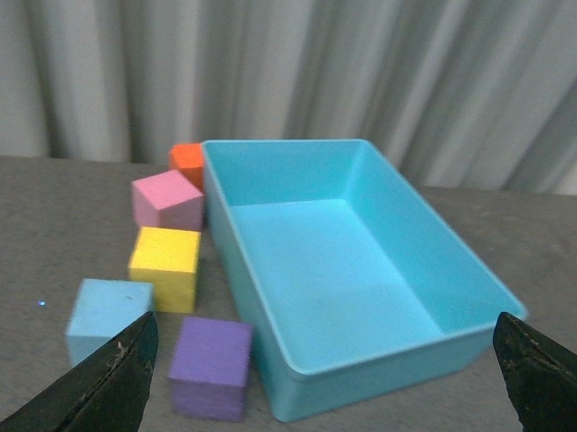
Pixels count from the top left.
remaining TCP advance to the turquoise bin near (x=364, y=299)? Use a full sentence. Answer: The approach-axis offset between the TCP and the turquoise bin is 309 mm.
how far is the turquoise bin off the gripper centerline, left or right? Use a full sentence. Answer: Measured left/right from the fingertips, the turquoise bin sits 87 mm right.
